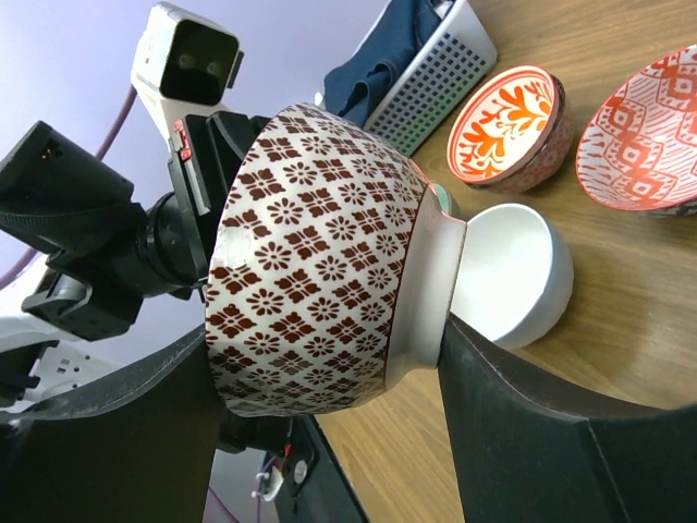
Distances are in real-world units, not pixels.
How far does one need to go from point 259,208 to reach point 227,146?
0.130m

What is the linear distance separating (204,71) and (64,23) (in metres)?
0.606

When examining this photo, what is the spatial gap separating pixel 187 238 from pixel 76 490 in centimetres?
18.6

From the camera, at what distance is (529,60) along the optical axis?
0.497 meters

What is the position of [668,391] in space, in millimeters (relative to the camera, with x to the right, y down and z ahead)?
(193, 78, 257)

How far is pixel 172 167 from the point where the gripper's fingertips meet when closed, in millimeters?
129

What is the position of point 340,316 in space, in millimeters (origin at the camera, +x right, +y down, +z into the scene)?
(-3, 13, 108)

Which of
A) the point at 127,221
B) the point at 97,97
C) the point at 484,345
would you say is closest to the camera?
the point at 484,345

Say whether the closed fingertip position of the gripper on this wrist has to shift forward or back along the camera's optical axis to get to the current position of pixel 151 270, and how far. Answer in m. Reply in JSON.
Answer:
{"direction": "forward", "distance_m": 0.111}

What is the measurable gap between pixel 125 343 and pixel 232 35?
0.723 m

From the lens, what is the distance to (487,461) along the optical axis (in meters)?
0.087

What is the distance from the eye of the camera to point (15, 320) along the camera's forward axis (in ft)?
1.066

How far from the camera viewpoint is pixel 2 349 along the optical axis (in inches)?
15.19

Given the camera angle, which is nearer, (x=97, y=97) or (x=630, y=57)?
(x=630, y=57)

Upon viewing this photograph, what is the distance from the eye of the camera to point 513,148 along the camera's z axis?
42.0 cm

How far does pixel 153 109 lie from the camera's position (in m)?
0.231

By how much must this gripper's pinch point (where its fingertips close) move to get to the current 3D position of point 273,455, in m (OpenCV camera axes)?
(-0.112, 0.272, 0.498)

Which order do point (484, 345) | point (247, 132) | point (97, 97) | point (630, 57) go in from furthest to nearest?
1. point (97, 97)
2. point (630, 57)
3. point (247, 132)
4. point (484, 345)

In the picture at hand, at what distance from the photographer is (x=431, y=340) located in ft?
0.412

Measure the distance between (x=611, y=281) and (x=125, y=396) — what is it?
0.332 meters

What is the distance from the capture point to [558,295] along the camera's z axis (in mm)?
292

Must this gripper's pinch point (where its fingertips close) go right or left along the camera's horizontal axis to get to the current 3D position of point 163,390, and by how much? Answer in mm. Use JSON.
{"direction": "left", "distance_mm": 33}

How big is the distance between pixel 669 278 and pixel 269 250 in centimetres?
29.2

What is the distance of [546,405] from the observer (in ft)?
0.221

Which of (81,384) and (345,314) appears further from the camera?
(81,384)

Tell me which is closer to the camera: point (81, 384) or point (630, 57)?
point (630, 57)

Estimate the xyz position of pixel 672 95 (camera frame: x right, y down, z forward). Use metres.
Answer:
(0.223, -0.117, 0.293)
